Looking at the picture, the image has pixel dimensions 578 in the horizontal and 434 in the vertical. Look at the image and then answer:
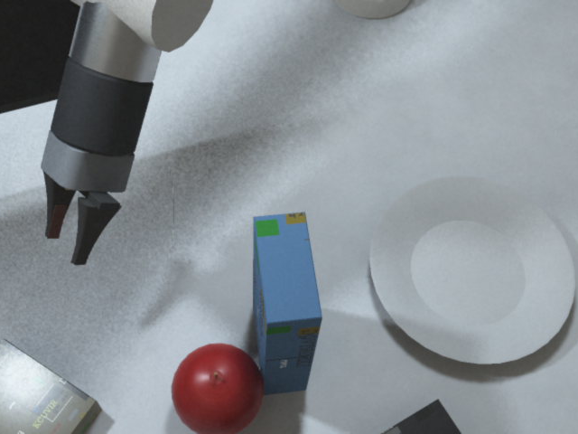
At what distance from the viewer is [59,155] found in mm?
572

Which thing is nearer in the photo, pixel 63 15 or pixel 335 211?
pixel 63 15

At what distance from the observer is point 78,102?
0.554 meters

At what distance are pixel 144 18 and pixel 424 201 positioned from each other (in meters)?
0.381

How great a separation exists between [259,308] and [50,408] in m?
0.203

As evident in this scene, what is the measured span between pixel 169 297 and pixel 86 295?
79 mm

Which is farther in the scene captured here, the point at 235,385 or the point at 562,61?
the point at 562,61

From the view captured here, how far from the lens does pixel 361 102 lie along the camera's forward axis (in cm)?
87.5

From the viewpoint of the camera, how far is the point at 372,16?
3.040 feet

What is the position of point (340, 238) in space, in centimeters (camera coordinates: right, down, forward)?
(5.2, 2.1, 79.4)

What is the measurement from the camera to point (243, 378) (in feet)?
2.140

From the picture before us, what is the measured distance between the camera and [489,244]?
793mm

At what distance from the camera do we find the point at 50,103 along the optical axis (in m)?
0.856

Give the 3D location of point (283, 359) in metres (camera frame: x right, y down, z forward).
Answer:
(-0.005, 0.113, 0.629)

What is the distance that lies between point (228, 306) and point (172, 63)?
300 mm

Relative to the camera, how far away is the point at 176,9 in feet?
1.772

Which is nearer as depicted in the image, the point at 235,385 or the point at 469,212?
the point at 235,385
